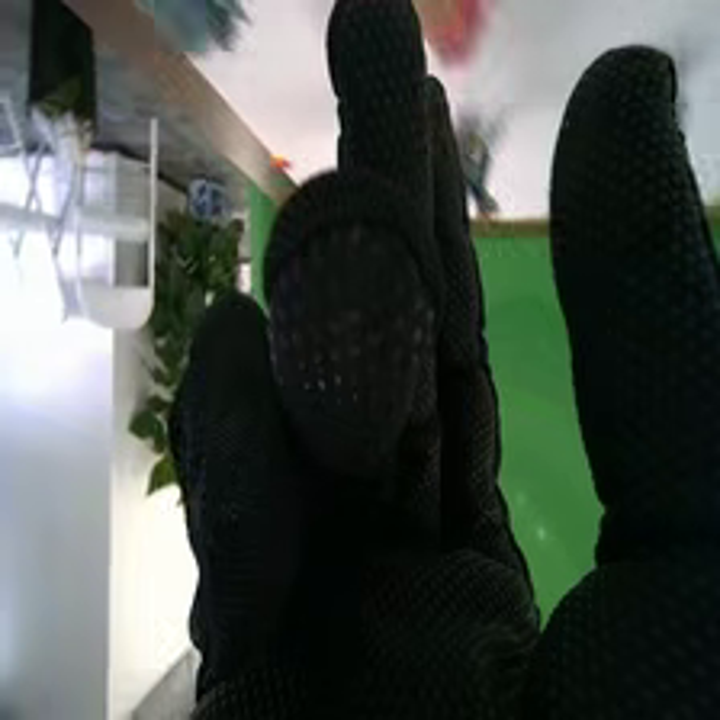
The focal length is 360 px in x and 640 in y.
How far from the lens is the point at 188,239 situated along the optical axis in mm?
2588

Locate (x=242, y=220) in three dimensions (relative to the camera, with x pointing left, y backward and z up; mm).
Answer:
(913, -2742, 584)

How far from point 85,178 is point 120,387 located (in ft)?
2.49

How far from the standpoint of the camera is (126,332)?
241.6 cm

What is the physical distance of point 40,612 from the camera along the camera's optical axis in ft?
7.73

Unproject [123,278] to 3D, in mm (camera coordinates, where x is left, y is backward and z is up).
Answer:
(1558, -2343, 290)

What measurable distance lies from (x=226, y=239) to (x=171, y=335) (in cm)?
53.9

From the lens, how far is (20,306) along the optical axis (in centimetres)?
235.4

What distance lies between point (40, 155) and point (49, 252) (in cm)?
33.4

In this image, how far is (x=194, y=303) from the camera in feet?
8.35

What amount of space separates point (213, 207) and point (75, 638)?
1.85 meters

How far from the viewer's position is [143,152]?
2.34 m

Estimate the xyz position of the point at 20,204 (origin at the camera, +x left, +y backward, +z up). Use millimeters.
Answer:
(2107, -2217, 530)

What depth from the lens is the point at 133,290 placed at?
2.31m

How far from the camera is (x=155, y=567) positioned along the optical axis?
2623mm

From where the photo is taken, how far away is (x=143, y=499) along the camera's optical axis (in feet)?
8.30

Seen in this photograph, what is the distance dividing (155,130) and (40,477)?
1503mm

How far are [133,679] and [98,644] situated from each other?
0.28m
